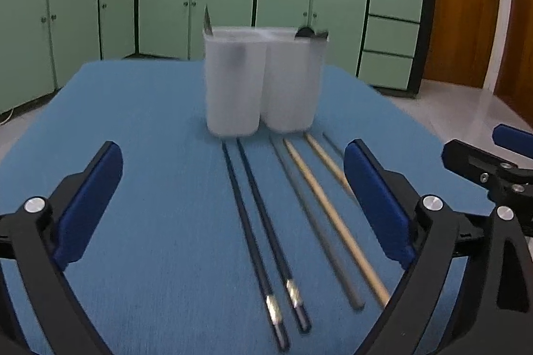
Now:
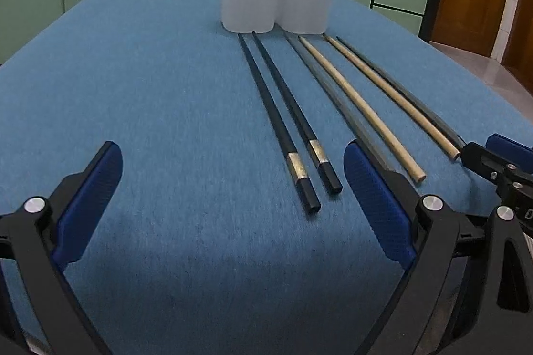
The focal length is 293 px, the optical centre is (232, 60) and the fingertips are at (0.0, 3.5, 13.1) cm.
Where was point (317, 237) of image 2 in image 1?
out of view
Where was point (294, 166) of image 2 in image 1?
[270, 310]
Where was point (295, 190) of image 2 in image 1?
[270, 330]
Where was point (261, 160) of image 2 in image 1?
[240, 299]
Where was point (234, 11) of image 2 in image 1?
[218, 115]
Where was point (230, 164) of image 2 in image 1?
[210, 304]
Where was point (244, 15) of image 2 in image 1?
[228, 120]
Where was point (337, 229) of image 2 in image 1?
out of view
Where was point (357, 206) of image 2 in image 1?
[325, 340]
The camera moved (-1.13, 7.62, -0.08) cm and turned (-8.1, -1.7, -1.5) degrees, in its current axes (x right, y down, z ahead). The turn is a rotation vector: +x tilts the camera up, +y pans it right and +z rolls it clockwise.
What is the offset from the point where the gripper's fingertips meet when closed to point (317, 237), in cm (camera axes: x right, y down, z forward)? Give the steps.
Match in image 1: out of view, so can't triangulate
Estimated depth ≈ 11.7 cm
Right of the camera ≈ 4.0 cm
Down from the camera ≈ 8.4 cm
Offset = (right, down, depth) − fingertips = (4.0, 8.4, 11.7) − (0.0, 3.5, 13.1) = (4.0, 4.9, -1.4) cm
Between the fingers? no
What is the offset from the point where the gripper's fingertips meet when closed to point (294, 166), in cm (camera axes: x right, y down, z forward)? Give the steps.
Match in image 1: (270, 310)
Lens distortion: too large to triangulate
Estimated depth ≈ 15.6 cm
Right of the camera ≈ 3.5 cm
Down from the camera ≈ 6.0 cm
Offset = (right, down, depth) − fingertips = (3.5, 6.0, 15.6) − (0.0, 3.5, 13.1) = (3.5, 2.5, 2.5) cm
Between the fingers? no
